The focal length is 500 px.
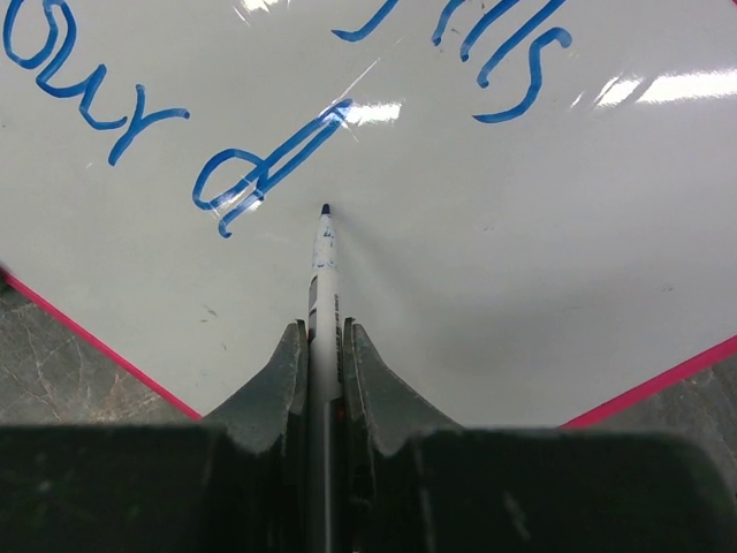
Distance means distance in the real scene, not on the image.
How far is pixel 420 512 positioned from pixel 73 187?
0.223 meters

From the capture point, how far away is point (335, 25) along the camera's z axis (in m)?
0.154

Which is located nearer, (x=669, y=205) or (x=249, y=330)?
(x=669, y=205)

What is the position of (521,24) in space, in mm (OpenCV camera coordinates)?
(43, -72, 145)

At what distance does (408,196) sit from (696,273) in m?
0.100

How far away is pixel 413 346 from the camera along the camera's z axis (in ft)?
0.693

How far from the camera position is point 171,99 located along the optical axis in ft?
0.577

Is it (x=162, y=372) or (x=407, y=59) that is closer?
(x=407, y=59)

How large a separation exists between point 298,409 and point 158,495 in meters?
0.052

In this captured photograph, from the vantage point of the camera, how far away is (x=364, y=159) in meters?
0.174

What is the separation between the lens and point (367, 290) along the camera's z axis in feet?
0.662

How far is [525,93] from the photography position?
15.4 cm

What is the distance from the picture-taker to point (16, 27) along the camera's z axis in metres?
0.173

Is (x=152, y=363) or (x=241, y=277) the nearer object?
(x=241, y=277)

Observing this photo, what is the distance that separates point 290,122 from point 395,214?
0.162 feet

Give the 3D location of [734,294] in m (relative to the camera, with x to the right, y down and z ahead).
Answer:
(0.122, 0.006, 0.175)

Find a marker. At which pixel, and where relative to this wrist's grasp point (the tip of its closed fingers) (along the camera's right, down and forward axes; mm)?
[323,263], offset (-3, -21, 8)

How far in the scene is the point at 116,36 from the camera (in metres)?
0.167
